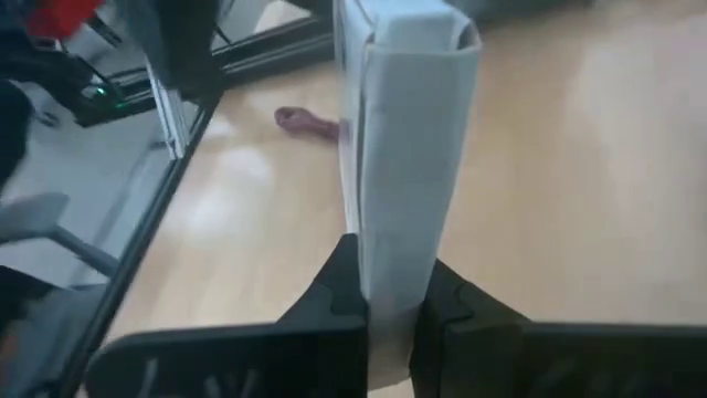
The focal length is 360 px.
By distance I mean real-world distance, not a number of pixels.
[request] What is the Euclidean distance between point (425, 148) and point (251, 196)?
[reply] They're about 11.1 inches apart.
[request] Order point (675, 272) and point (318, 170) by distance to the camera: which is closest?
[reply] Point (675, 272), I think.
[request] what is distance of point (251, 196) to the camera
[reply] I'd estimate 12.5 inches.
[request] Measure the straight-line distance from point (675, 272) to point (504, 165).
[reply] Straight line: 4.0 inches.
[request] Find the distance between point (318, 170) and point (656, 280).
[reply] I get 8.9 inches.
